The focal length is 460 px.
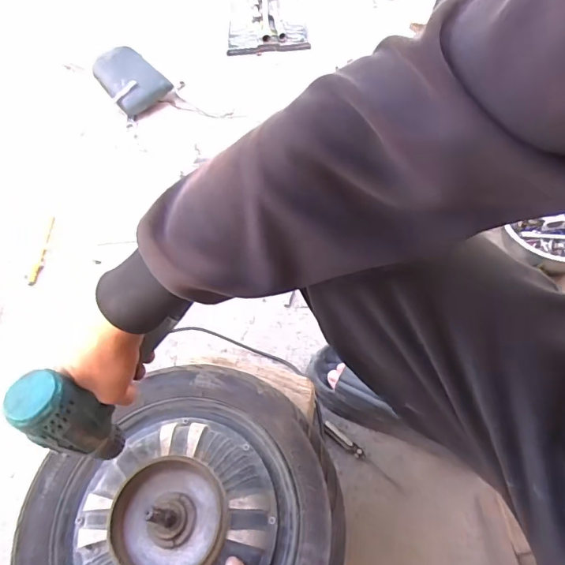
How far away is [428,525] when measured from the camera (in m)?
0.619

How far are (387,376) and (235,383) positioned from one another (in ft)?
0.739

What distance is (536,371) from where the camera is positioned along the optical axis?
371 mm

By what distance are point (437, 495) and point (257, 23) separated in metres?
1.206

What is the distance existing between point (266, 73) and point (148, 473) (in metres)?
1.096

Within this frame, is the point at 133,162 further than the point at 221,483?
Yes

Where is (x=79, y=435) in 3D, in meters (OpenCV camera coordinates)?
(-0.180, 0.135, 0.408)

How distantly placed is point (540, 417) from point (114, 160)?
99.3cm

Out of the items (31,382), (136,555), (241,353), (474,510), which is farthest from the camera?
(241,353)

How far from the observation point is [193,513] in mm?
485

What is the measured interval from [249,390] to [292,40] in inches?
40.43

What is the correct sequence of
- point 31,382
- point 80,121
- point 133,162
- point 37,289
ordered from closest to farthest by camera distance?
point 31,382 → point 37,289 → point 133,162 → point 80,121

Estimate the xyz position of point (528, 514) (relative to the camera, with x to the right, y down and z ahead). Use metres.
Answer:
(0.190, 0.179, 0.357)

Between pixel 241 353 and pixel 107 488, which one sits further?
pixel 241 353

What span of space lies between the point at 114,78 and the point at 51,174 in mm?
279

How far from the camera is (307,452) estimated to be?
51.7cm

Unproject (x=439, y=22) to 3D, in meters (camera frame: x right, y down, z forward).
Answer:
(0.076, -0.126, 0.224)

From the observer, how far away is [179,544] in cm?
47.5

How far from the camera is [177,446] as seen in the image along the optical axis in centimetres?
51.9

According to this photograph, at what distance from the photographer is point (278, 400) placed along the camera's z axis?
551mm

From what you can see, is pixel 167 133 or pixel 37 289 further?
pixel 167 133

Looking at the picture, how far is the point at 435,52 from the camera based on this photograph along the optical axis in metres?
0.217

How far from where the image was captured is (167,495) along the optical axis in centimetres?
49.4
